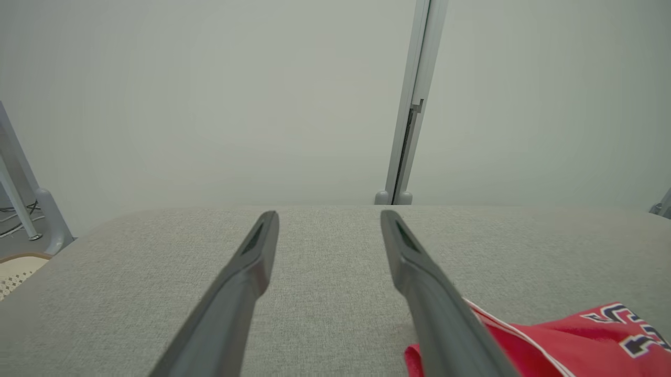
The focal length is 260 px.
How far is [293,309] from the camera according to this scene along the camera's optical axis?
0.232 metres

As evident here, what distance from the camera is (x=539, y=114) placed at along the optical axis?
2.294ft

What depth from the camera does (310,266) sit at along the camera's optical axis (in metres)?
0.284

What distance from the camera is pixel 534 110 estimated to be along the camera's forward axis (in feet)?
2.276

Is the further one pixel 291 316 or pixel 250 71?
pixel 250 71

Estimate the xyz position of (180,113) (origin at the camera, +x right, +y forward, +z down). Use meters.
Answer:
(-0.383, 0.618, -0.211)

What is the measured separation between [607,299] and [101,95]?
3.184ft

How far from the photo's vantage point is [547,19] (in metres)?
0.589

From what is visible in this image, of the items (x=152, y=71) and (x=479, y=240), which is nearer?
(x=479, y=240)

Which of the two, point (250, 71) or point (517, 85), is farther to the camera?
point (517, 85)

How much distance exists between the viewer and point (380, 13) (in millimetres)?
563

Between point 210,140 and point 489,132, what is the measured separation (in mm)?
759

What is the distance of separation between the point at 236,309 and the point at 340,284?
8.12 inches

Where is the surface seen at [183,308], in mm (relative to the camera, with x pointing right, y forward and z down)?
(-139, 228, 99)

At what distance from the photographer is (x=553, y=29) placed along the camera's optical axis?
23.63 inches

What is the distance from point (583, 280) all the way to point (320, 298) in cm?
30.2

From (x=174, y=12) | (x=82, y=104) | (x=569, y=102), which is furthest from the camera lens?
(x=569, y=102)

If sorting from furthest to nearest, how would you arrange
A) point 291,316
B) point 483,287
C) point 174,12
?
point 174,12
point 483,287
point 291,316

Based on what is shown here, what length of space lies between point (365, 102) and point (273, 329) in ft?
1.894

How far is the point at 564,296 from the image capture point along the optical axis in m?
0.259

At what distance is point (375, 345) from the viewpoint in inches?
8.09

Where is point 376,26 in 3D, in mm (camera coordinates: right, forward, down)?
(90, 575, -393)

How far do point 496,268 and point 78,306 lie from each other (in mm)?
434
